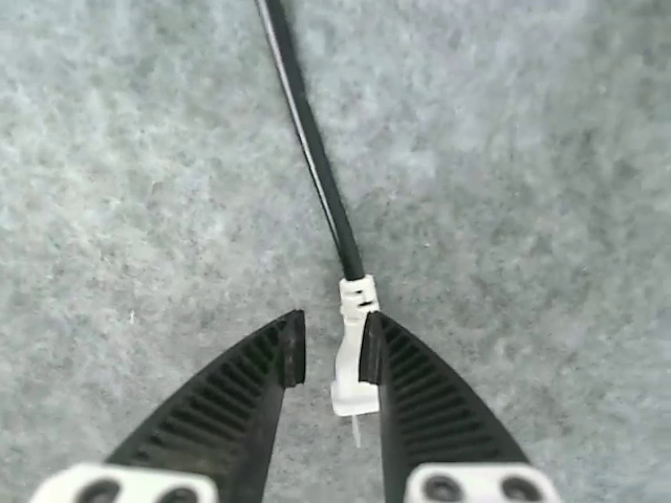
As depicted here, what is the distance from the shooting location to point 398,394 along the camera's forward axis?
0.320ft

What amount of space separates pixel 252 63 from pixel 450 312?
8.7 centimetres

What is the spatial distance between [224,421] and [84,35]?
0.304 ft

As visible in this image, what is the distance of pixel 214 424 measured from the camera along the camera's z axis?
3.44 inches

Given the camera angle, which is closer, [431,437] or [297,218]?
[431,437]

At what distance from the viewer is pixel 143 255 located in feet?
0.423

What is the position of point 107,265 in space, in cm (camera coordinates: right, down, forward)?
(-6.5, 0.4, 12.9)

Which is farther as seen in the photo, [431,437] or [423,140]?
[423,140]

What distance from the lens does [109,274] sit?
0.427 ft

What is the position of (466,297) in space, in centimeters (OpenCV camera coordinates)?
(3.5, 1.3, 13.8)

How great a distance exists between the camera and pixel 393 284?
13.6 cm

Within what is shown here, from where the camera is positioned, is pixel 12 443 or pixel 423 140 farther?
pixel 12 443

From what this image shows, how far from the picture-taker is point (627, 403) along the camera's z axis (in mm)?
156

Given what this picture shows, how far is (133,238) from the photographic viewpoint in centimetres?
12.7

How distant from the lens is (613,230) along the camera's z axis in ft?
0.439

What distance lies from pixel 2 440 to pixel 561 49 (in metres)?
0.196

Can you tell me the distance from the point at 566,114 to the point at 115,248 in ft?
0.406

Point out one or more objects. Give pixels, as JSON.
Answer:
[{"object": "black cable", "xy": [308, 156]}]
